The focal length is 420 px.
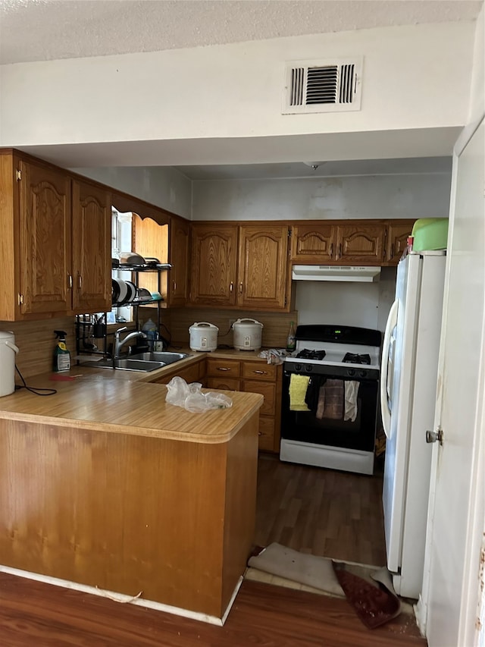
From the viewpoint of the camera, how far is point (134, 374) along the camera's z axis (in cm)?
278

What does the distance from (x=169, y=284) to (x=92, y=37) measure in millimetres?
2204

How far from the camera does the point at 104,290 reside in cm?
274

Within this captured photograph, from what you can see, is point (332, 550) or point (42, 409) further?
point (332, 550)

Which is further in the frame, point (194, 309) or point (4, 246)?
point (194, 309)

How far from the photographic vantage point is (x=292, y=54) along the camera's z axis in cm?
161

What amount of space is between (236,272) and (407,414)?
2.37 m

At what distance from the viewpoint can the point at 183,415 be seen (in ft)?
6.16

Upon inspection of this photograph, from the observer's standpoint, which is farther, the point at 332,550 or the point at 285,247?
the point at 285,247

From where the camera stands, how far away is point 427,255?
74.9 inches

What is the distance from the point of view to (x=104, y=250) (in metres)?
2.70

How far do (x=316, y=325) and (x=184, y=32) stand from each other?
290 centimetres

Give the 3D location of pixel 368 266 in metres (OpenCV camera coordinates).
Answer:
(1.07, -0.48, 3.59)

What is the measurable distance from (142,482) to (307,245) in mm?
2579

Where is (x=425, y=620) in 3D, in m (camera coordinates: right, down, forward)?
(0.78, 1.27, 1.81)

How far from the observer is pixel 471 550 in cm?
114

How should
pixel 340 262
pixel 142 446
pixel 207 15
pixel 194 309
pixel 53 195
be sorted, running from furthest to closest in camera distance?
pixel 194 309 → pixel 340 262 → pixel 53 195 → pixel 142 446 → pixel 207 15

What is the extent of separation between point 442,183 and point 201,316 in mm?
2518

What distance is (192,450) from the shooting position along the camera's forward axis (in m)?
1.76

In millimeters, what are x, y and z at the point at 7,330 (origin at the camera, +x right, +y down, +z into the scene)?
(-1323, 38, 2381)

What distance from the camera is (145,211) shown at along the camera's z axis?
326 centimetres

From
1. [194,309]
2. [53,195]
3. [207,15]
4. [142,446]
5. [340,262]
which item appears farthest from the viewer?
[194,309]

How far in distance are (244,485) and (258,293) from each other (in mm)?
2175
